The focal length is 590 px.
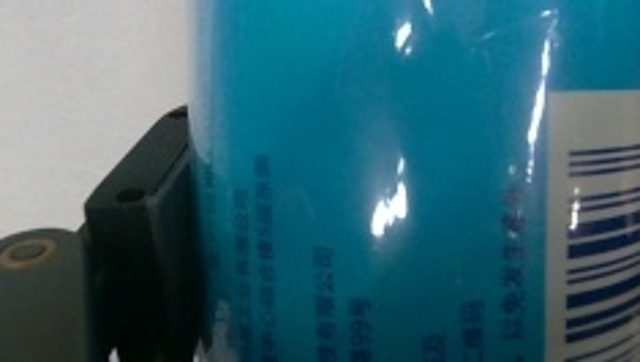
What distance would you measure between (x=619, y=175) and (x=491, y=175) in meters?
0.017

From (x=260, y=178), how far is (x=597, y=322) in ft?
0.144

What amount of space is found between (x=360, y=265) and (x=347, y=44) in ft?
0.079

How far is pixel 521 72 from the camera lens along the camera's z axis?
6.2 cm

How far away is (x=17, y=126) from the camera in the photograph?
0.140m

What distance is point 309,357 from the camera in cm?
7.0

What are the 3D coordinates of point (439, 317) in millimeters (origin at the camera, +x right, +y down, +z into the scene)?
(13, 15, 66)

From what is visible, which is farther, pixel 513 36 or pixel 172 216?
pixel 172 216

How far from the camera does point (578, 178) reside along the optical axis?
0.213 ft

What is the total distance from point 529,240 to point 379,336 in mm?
20

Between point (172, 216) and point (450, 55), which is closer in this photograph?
point (450, 55)

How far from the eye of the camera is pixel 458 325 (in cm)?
6.6

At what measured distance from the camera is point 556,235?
0.065 meters

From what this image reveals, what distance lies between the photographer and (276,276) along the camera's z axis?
0.071 m

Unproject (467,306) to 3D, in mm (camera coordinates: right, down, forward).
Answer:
(16, 14, 65)

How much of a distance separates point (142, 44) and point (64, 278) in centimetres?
8.1

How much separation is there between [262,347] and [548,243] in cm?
3.6

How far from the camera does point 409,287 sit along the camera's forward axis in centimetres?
6.5

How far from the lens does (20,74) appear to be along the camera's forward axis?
0.456 ft

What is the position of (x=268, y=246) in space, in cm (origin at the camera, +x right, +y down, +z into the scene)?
(-0.6, 0.8, 7.1)
